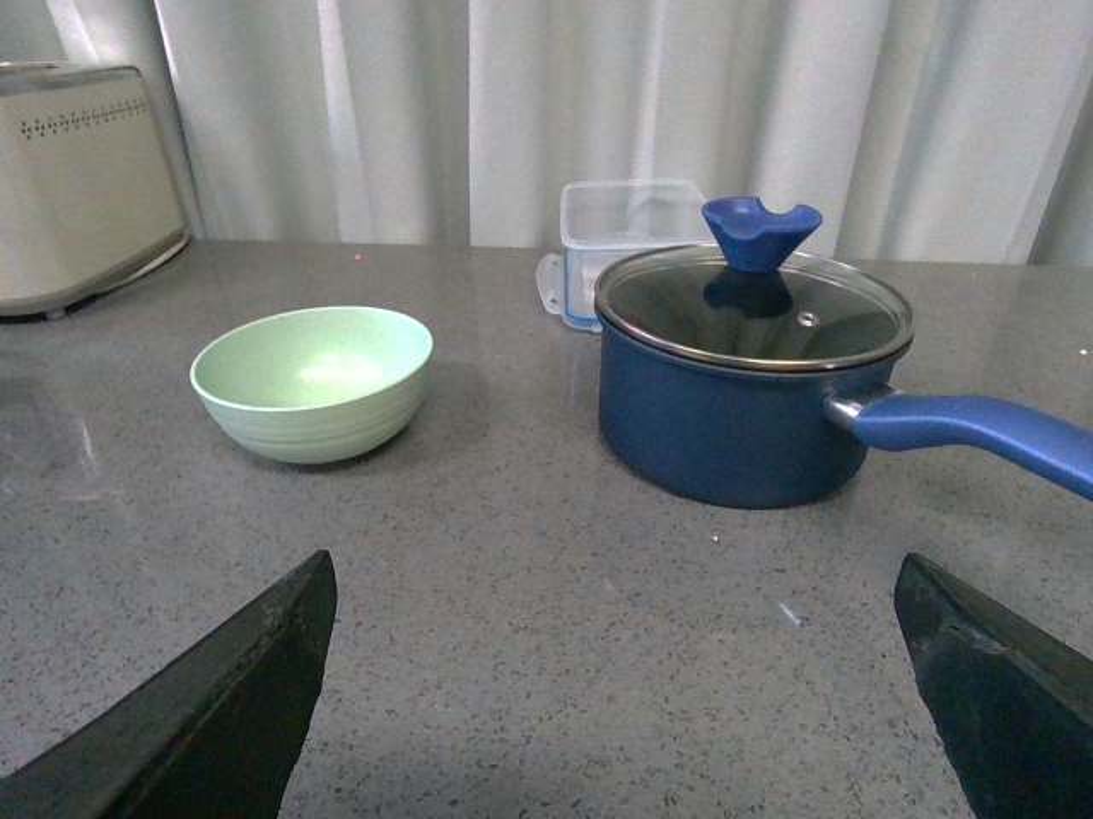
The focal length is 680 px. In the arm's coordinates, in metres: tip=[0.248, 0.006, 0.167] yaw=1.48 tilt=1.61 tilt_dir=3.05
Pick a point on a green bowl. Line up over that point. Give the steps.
Green bowl: at (311, 381)
Where the gripper would land: below the picture
Offset right in the picture ~ -0.162 m
Offset up in the picture ~ 0.315 m
Picture right, in the arm's axes = (cos(yaw), sin(yaw)) = (cos(1.48), sin(1.48)) = (0.091, 0.996)
Picture up, in the arm's axes = (-sin(yaw), cos(yaw)) = (-0.996, 0.091)
Move = offset right * picture right + offset up * picture up = -0.162 * (0.091, 0.996) + 0.315 * (-0.996, 0.091) = (-0.328, -0.133) m
New position = tip + move = (0.248, 0.006) + (-0.328, -0.133) = (-0.080, -0.127) m
Distance to move = sqrt((-0.328)**2 + (-0.133)**2) = 0.354 m
Already lined up (within 0.02 m)? 0.354 >= 0.02, so no
